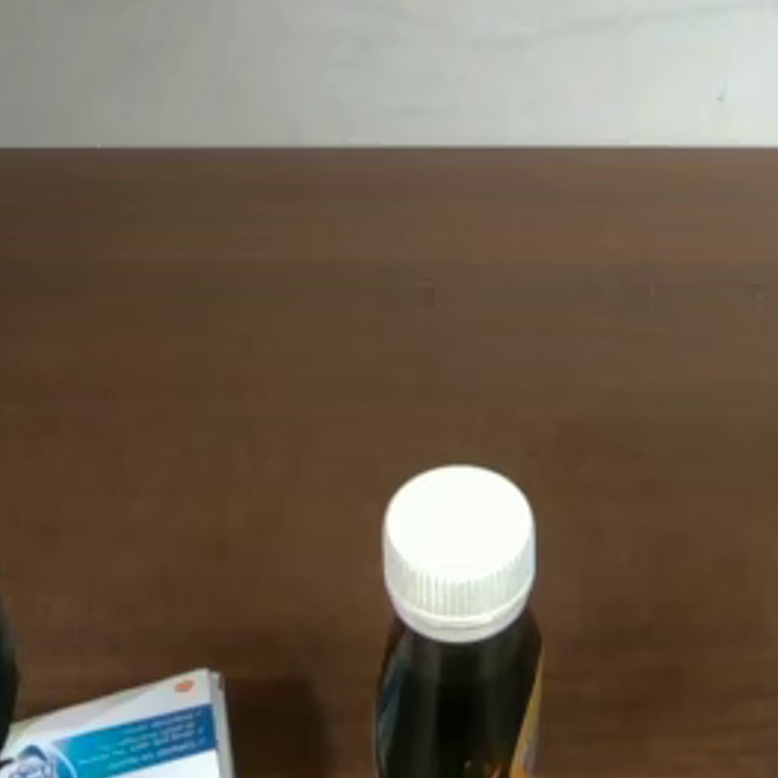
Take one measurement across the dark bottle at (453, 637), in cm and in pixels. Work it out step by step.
True size ≈ 3.0 cm
Endpoints: (391, 637), (539, 637)
Apparent size = 539 - 391 = 148 px
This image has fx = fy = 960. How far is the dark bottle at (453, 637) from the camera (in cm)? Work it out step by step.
Depth = focal length · true size / apparent size = 960 · 3.0 / 148 = 19.5 cm
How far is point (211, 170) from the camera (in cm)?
60.2
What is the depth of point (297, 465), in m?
0.367
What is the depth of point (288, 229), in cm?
53.4
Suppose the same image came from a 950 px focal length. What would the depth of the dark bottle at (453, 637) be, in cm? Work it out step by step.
Depth = focal length · true size / apparent size = 950 · 3.0 / 148 = 19.3 cm
